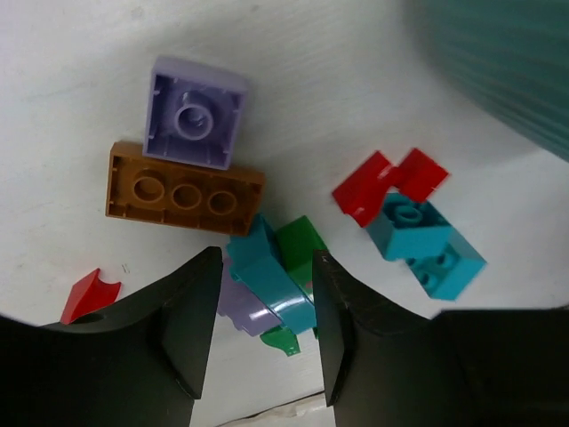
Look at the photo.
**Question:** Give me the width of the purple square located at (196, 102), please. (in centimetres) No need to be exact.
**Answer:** roughly 3 cm

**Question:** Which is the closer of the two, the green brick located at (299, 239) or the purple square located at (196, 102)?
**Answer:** the purple square

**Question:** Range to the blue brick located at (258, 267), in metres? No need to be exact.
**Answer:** roughly 0.16 m

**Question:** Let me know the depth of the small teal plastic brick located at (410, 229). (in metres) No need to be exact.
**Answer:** roughly 0.16 m

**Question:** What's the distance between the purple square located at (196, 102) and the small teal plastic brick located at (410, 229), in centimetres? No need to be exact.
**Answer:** roughly 11 cm

